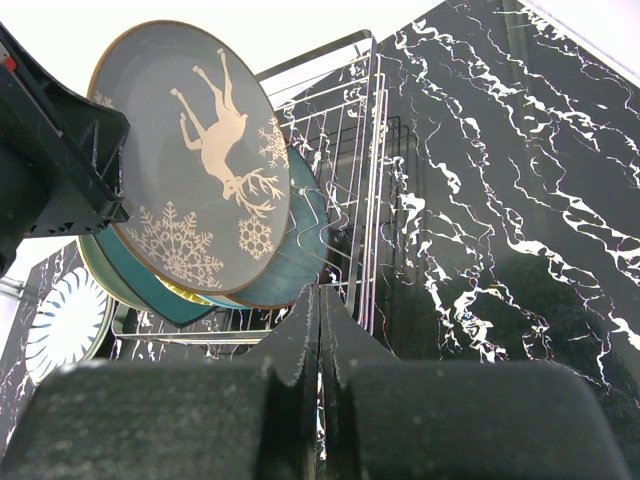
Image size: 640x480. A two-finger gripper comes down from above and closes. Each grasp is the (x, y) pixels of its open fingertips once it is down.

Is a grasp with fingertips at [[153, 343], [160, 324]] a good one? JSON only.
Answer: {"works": false, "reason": "off_balance"}

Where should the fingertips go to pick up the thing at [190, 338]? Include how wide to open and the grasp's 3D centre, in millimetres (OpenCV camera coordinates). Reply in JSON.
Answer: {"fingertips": [[186, 352], [193, 330]], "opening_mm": 31, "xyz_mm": [-183, 131, 531]}

